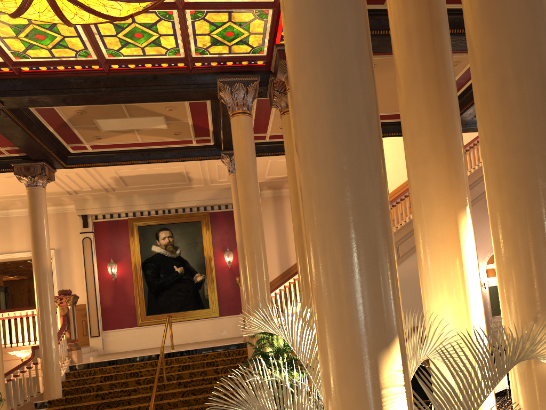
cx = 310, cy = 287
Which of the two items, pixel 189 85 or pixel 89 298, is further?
pixel 89 298

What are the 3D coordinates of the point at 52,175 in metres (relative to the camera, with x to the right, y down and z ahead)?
(-5.64, -2.43, 10.11)

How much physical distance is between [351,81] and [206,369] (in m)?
9.30

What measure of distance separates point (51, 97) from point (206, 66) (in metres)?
2.43

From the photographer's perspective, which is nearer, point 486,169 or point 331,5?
point 331,5

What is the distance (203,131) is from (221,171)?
10.4ft

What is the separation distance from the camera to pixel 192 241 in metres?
15.0

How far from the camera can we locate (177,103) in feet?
28.0

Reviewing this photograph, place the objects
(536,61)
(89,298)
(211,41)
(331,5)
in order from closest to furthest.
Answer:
(331,5) → (536,61) → (211,41) → (89,298)

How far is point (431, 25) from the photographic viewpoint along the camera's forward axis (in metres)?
2.71

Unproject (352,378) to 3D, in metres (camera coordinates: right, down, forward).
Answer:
(0.16, 0.33, 1.68)

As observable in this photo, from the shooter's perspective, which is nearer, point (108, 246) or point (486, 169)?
point (486, 169)

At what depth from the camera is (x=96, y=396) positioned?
9.64m

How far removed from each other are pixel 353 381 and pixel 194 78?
23.6 feet

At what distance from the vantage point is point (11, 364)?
35.1 ft

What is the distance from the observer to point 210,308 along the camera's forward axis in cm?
1498

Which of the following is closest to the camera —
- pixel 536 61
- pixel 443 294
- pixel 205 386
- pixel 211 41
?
pixel 536 61

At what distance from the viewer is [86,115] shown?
28.2 feet

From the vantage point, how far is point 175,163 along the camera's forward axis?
12.0 m

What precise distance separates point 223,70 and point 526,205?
686 centimetres

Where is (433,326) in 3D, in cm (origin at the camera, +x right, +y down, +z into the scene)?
(73, 23, 272)

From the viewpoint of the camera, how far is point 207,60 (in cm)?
716

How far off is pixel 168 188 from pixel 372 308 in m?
13.7
